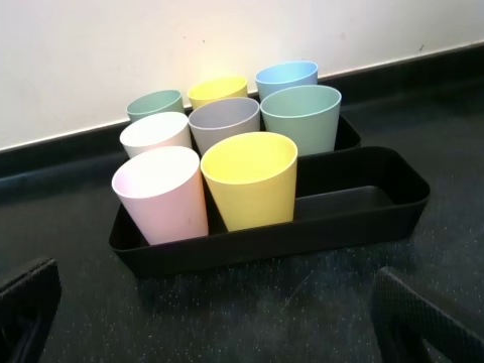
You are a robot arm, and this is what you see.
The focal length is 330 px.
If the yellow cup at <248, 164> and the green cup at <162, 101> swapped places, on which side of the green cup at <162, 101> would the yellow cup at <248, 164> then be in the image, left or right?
left
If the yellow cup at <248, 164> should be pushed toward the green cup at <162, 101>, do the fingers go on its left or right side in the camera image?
right
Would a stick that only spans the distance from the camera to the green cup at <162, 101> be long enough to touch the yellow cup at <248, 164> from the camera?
yes
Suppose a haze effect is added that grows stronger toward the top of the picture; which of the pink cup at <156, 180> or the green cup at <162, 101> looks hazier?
the green cup
